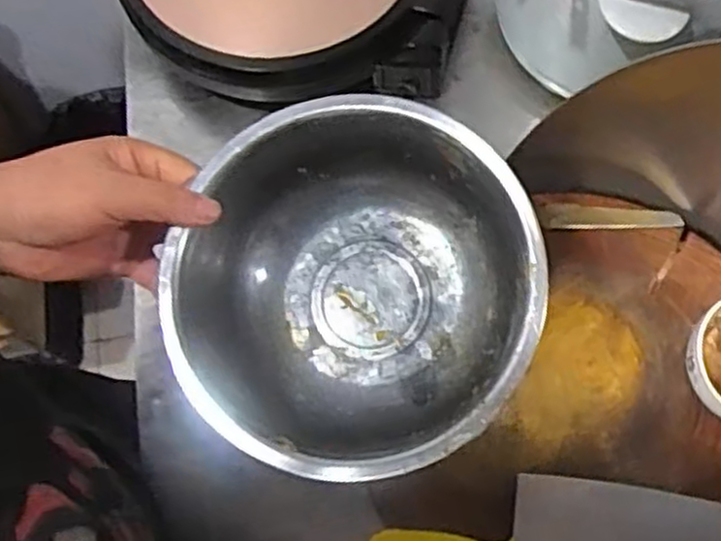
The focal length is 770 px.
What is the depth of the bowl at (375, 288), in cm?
46.4
